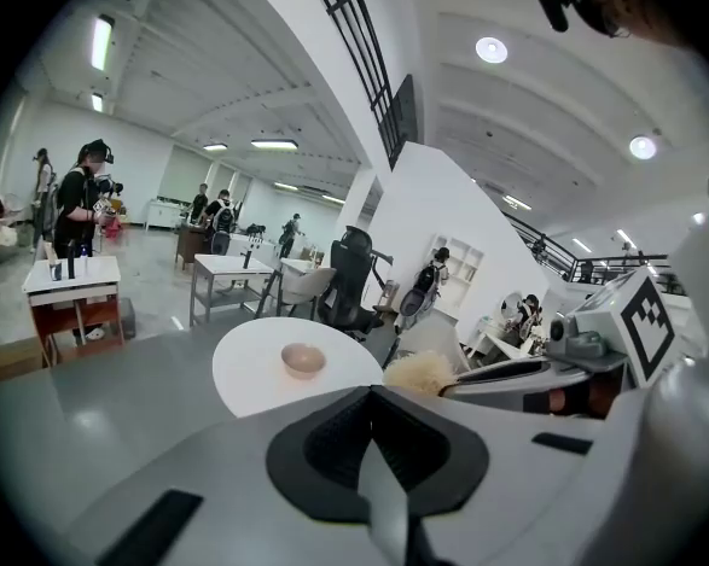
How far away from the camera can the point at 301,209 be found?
18.352 ft

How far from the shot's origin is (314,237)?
18.054 feet

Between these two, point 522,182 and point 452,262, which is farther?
point 522,182

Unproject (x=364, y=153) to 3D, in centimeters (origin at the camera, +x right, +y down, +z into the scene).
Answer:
(12.3, -193.2, 242.0)

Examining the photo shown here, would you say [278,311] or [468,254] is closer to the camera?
[278,311]

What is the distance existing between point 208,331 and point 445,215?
154.52 inches

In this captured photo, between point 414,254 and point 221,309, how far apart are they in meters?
3.180

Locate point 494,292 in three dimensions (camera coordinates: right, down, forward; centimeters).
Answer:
(268.5, 15.8, 295.3)

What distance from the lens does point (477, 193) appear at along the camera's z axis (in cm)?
298.3

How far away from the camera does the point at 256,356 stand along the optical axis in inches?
17.39

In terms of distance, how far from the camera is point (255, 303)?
7.233 feet

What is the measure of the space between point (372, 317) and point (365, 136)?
2383 mm

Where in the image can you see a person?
[82, 199]

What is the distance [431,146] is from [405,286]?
5115 mm

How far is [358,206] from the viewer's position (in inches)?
115.77

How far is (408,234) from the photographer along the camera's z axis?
11.152 ft

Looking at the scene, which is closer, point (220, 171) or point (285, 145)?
point (285, 145)

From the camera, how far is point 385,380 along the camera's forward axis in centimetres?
13.0
